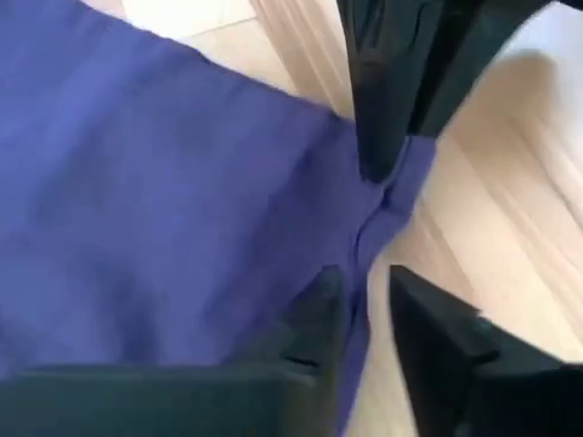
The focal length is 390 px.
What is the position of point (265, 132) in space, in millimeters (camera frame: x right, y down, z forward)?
(-10, -32, 151)

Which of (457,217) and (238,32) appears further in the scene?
(238,32)

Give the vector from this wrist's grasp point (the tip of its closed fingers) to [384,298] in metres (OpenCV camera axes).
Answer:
(0.011, 0.007, 0.024)

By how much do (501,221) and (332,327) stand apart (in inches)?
3.97

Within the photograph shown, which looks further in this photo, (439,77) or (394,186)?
(394,186)

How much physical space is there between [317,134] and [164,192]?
0.196ft

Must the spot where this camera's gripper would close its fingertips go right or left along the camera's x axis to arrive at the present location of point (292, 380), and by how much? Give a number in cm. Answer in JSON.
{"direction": "left", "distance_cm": 2.1}

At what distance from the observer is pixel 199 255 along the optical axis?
0.445ft

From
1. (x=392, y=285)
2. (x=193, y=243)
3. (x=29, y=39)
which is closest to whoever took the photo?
(x=392, y=285)

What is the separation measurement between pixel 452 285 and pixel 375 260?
2.8 cm

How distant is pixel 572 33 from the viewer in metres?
0.175

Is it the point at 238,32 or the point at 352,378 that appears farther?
the point at 238,32

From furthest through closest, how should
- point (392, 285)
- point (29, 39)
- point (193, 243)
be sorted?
point (29, 39) > point (193, 243) > point (392, 285)

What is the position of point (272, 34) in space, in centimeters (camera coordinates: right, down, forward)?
(-0.8, -8.0, 17.2)

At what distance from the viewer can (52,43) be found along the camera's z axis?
0.166 meters

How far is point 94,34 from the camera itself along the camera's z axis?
0.168m

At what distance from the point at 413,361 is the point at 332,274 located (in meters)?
0.027

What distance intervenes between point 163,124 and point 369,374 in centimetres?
11.7

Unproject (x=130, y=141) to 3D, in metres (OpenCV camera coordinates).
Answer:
(-0.059, -0.028, 0.151)

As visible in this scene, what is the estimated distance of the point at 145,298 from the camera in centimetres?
13.1

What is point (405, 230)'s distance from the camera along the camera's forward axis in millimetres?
140

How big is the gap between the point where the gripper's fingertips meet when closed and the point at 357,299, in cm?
2.1

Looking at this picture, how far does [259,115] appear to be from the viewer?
154mm

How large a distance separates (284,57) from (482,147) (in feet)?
0.296

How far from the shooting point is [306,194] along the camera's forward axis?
0.465ft

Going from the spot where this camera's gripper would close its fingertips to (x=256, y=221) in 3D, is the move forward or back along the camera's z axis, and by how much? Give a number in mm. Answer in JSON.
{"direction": "forward", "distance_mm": 31}

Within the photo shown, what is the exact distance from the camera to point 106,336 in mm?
126
